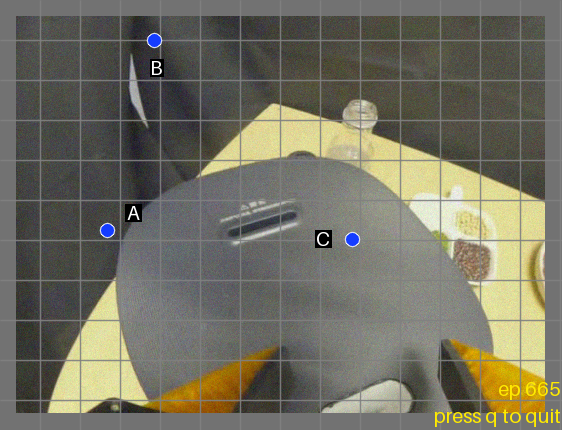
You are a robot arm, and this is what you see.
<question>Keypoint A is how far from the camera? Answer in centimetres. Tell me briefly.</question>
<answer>In this image, the depth of keypoint A is roughly 81.1 centimeters.</answer>
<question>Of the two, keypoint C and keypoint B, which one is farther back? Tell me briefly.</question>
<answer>Of keypoint C and keypoint B, the one sitting further away is keypoint B.</answer>
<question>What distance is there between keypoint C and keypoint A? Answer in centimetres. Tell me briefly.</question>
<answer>The Euclidean distance from keypoint C to keypoint A measures 81.4 centimeters.</answer>
